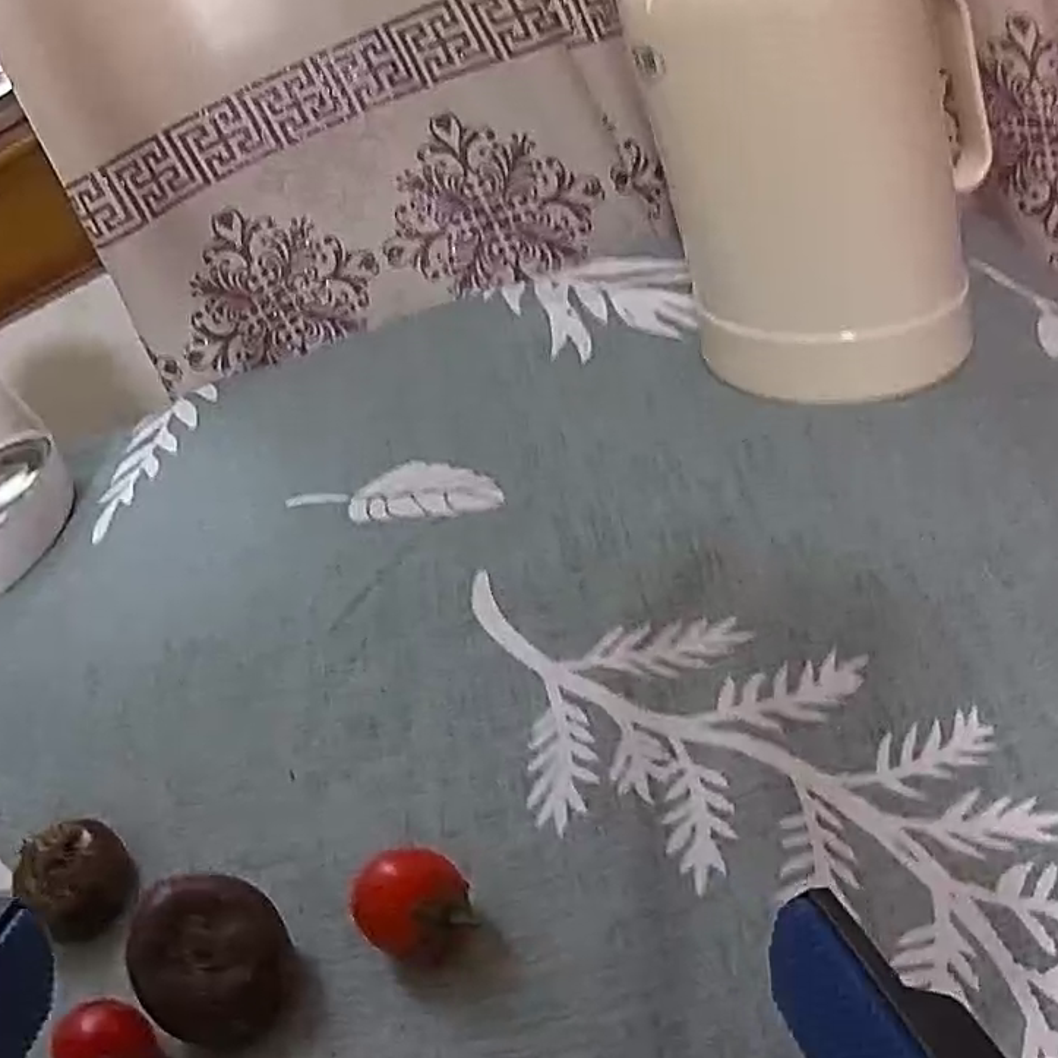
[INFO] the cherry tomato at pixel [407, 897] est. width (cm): 2.7
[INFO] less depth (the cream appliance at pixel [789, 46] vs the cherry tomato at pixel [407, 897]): cherry tomato
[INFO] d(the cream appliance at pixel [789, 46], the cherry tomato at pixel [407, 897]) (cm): 29.6
